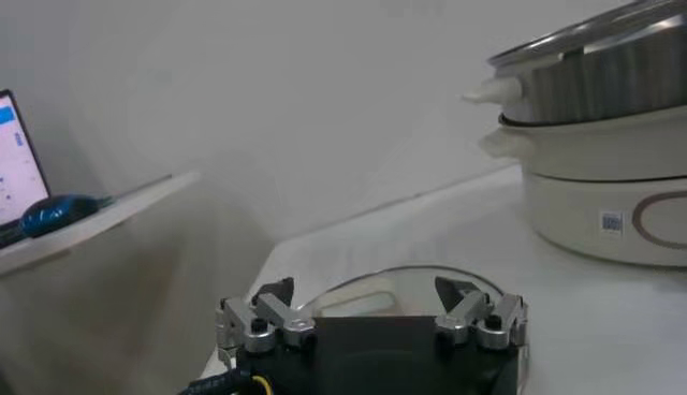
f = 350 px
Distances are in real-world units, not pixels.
The segment joining pixel (164, 374) and pixel (245, 46) has a length of 809 millimeters.
The camera is separated from pixel (165, 323) by 846 millimeters.
From the viewpoint of this photo, pixel (560, 54) is 288 millimeters away.
In this image, the depth of pixel (228, 19) is roughly 659 millimeters.
Relative to the camera, pixel (245, 46) sits at a depth of 670 millimeters.
Seen from the camera, pixel (164, 374) lies further off than pixel (15, 201) by about 193 millimeters.
The z-distance from the camera to pixel (318, 58) is 666 millimeters.
